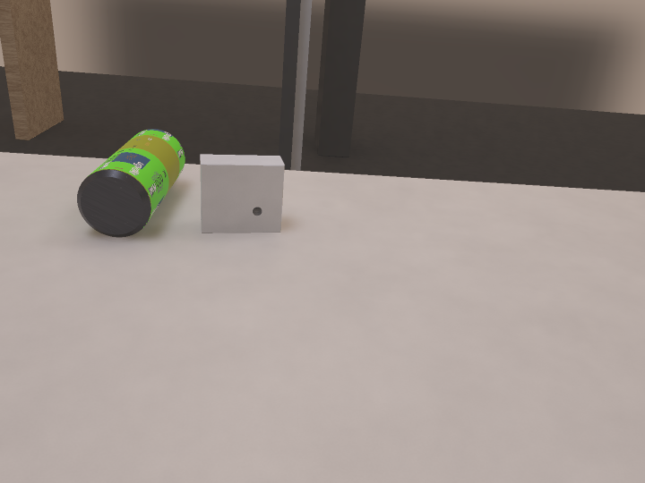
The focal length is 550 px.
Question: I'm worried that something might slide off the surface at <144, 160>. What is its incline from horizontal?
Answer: approx. 30°

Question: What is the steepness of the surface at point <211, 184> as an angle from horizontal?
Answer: approx. 90°

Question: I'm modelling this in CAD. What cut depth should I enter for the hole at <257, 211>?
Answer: approx. 14 mm

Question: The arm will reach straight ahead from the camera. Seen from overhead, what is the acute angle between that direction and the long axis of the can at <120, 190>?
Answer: approx. 4°

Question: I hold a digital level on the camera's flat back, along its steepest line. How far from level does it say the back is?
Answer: approx. 65°

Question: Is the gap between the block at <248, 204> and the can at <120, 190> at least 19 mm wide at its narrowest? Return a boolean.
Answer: true

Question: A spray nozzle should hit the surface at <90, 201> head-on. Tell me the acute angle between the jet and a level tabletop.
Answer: approx. 0°

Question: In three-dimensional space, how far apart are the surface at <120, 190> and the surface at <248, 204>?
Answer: approx. 94 mm

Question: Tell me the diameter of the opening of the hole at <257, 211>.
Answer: approx. 8 mm

